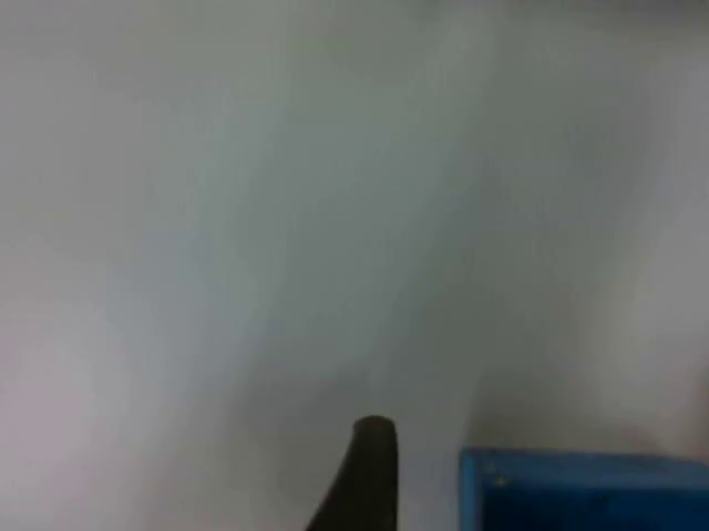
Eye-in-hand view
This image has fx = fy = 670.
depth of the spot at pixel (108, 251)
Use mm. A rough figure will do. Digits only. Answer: 181
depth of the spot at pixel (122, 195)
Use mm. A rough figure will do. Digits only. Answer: 181
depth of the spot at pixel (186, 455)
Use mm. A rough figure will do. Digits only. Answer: 175
